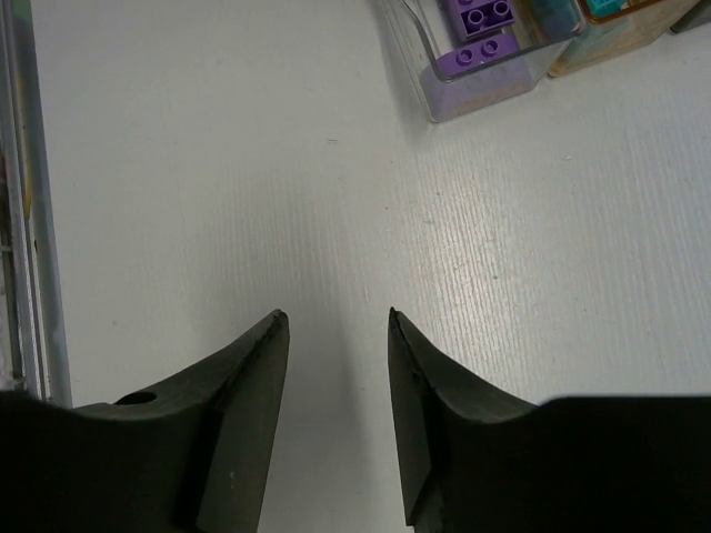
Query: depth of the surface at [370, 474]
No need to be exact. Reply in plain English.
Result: 0.27 m or so.
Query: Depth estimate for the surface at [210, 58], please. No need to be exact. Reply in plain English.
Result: Maybe 0.30 m.
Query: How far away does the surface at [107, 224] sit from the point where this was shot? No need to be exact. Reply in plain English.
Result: 0.30 m, roughly.
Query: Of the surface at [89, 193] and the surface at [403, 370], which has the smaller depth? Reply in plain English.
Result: Pretty sure it's the surface at [403, 370].
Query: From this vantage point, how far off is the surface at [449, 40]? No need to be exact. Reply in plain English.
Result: The depth is 0.29 m.
